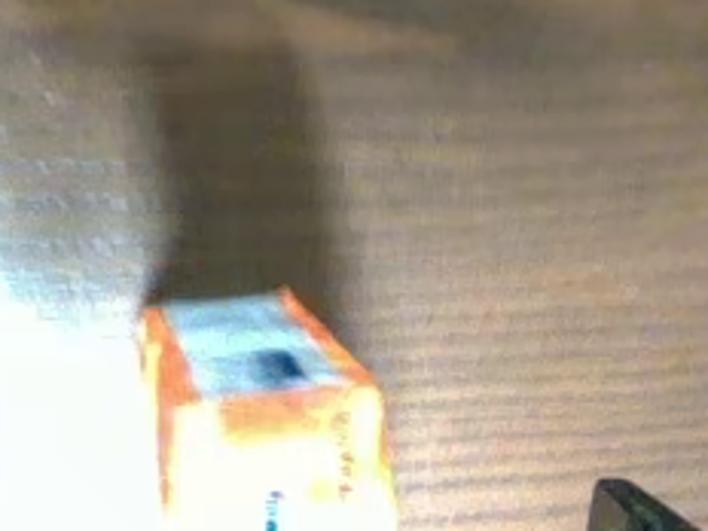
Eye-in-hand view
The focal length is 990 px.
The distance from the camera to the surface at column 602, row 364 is 0.184 m.
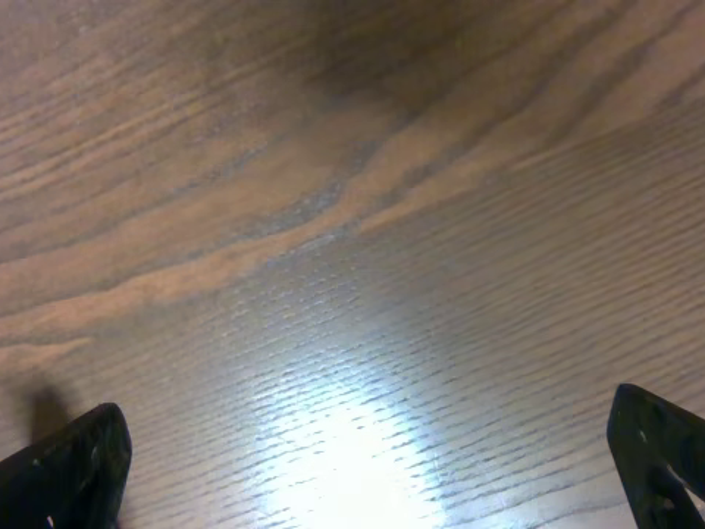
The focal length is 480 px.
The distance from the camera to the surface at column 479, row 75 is 0.205 m.
